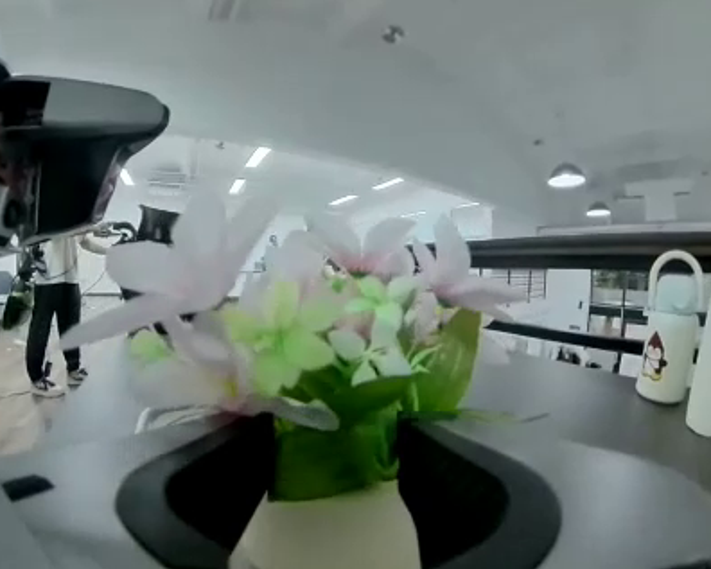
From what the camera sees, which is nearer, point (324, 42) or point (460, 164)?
point (324, 42)

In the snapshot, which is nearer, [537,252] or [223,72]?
[537,252]

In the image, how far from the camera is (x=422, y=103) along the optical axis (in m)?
3.220

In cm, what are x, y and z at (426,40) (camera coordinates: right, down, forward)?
(87.8, -281.0, 246.2)

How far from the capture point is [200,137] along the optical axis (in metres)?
2.082

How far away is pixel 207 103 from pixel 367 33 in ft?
6.342

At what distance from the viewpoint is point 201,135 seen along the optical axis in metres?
2.081

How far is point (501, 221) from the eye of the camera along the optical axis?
5435 mm

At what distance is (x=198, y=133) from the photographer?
2057mm

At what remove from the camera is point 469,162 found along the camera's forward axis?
3951 millimetres

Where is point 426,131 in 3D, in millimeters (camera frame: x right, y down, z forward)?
(994, -2071, 3373)

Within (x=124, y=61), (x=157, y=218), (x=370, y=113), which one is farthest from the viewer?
(x=370, y=113)

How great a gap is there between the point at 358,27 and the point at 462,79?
5.114 ft

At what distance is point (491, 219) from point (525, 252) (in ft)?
17.591

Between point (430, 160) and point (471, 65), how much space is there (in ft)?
4.506

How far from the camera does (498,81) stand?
2.909m

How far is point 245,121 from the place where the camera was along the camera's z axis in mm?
2251

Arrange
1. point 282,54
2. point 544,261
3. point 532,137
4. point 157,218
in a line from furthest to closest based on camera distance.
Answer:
point 532,137 > point 282,54 > point 157,218 > point 544,261

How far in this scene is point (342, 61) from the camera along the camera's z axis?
2.542 meters

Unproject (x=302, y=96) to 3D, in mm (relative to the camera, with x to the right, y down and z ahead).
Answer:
(-528, -1981, 2457)

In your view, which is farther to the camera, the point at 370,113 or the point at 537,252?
the point at 370,113

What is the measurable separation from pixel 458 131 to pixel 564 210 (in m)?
4.211

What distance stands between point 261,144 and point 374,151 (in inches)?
53.49
